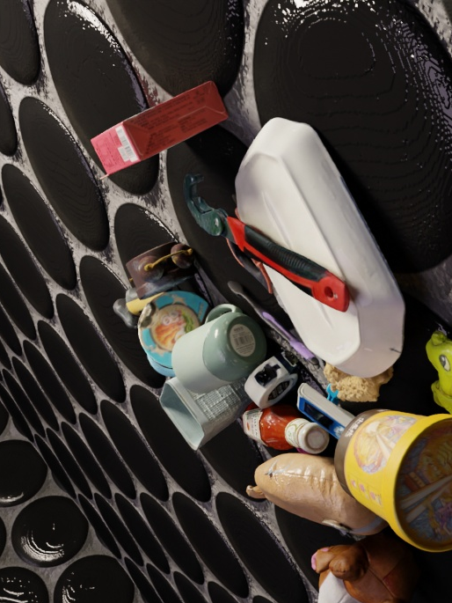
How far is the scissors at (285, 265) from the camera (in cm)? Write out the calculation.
Edges: (228, 216), (323, 366)
Real size parallel to the image plane: about 20.5 cm
Size in the image = sqrt((323 - 228)^2 + (366 - 216)^2) = 178 px
Focal length: about 810 px
Depth = focal length * real size / size in the image = 810 * 20.5 / 178 = 93.3 cm
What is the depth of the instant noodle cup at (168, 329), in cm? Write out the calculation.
Edges: (194, 293), (152, 367)
Real size parallel to the image plane: about 12.2 cm
Size in the image = sqrt((194 - 152)^2 + (367 - 293)^2) = 85 px
Depth = focal length * real size / size in the image = 810 * 12.2 / 85 = 116.3 cm
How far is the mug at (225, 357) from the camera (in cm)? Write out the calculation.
Edges: (171, 352), (267, 352)
Real size parallel to the image plane: about 12.2 cm
Size in the image = 267 - 171 = 96 px
Depth = focal length * real size / size in the image = 810 * 12.2 / 96 = 102.9 cm
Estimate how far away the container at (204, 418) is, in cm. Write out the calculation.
Edges: (177, 429), (240, 381)
Real size parallel to the image plane: about 11.0 cm
Size in the image = sqrt((240 - 177)^2 + (429 - 381)^2) = 79 px
Depth = focal length * real size / size in the image = 810 * 11.0 / 79 = 112.8 cm
